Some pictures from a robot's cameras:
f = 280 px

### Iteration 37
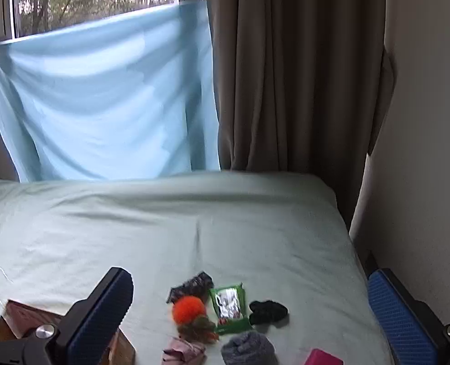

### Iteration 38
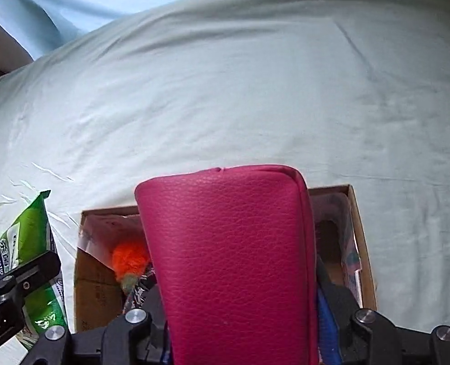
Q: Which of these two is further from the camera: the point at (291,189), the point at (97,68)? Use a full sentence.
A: Measured from the camera, the farther of the point at (291,189) and the point at (97,68) is the point at (97,68).
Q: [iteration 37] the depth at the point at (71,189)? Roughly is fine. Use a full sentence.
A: Relative to the camera, the point at (71,189) sits at a depth of 846 millimetres.
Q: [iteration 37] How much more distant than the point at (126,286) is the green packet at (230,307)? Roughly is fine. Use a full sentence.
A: Along the optical axis, the green packet at (230,307) is offset behind the point at (126,286) by 376 millimetres.
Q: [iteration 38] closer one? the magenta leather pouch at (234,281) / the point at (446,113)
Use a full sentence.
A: Between the magenta leather pouch at (234,281) and the point at (446,113), the one closer to the camera is the magenta leather pouch at (234,281).
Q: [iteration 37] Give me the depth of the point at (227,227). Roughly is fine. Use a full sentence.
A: The distance from the camera to the point at (227,227) is 688 millimetres.
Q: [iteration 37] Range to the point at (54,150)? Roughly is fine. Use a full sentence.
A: The distance from the camera to the point at (54,150) is 1070 millimetres.
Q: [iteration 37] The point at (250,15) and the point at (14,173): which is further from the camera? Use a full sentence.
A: Between the point at (250,15) and the point at (14,173), the more distant from the lens is the point at (14,173).
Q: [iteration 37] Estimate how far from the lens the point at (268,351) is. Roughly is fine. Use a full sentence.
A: The range from the camera to the point at (268,351) is 374 millimetres.
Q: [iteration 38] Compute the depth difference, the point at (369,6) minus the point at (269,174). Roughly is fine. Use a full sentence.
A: The range offset of the point at (369,6) beyond the point at (269,174) is 329 millimetres.
